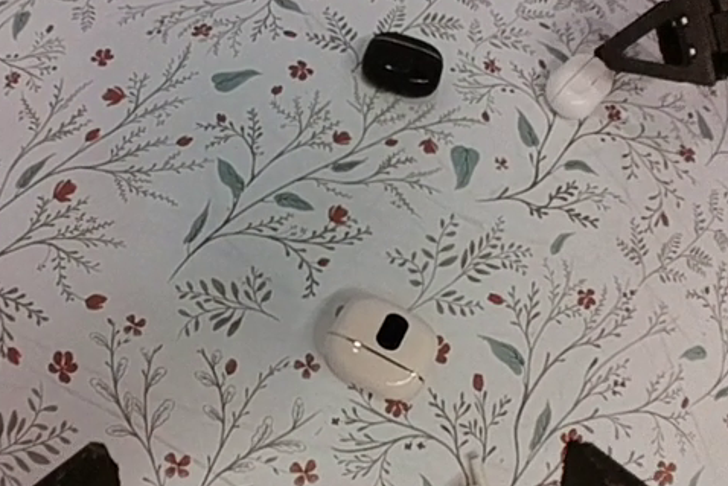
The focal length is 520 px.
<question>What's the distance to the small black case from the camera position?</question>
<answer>32.6 centimeters from the camera.</answer>
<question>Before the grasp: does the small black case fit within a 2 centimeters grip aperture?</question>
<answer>No</answer>
